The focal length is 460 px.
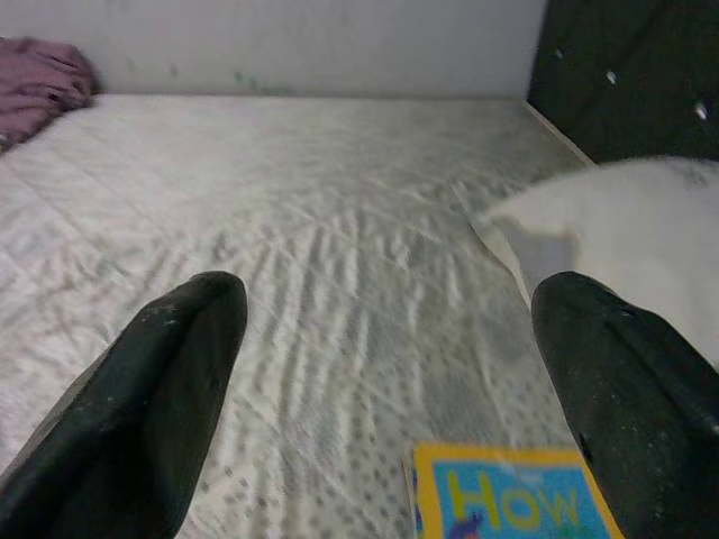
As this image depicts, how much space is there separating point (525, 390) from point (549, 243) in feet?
0.566

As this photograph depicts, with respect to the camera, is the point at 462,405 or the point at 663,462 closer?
the point at 663,462

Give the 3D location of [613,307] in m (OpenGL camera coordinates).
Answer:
(0.045, -0.007, -0.081)

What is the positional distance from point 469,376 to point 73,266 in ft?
1.815

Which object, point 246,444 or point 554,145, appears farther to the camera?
point 554,145

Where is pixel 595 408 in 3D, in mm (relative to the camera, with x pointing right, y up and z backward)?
(40, -24, -77)

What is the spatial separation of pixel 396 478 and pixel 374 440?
1.61 inches

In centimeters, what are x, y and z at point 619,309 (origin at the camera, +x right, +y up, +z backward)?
(4.5, -0.7, -7.9)

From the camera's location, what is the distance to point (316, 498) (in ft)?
1.238

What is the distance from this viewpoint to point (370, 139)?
104.8cm

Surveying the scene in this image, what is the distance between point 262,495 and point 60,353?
29.8 centimetres

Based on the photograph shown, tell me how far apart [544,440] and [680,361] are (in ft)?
1.351

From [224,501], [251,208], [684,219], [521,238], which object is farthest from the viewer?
[251,208]

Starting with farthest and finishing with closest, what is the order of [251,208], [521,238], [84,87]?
[84,87]
[251,208]
[521,238]

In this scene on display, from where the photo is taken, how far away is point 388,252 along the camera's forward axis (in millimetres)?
675

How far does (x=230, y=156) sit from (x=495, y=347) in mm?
693

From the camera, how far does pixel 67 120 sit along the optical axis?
1133 mm

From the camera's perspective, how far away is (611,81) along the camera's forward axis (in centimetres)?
89.4

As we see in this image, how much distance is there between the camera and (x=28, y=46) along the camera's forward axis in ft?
4.078

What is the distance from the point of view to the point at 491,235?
0.666 meters

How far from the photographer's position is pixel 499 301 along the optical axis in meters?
0.591

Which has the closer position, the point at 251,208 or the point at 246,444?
the point at 246,444

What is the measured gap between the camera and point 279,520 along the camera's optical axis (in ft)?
1.186
